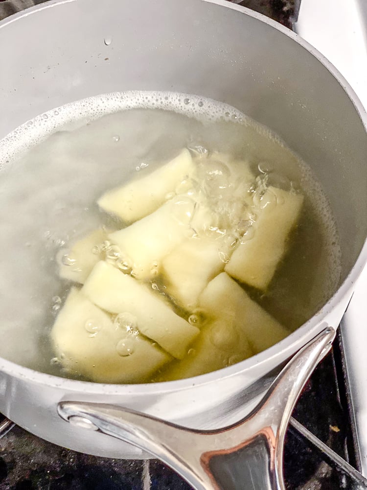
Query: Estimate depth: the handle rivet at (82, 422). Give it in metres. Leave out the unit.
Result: 0.304
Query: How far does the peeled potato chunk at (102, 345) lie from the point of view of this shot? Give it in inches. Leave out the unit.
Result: 15.1
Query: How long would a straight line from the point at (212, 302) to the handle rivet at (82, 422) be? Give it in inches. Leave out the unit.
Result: 4.9
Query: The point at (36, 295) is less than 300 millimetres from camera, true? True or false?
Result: false
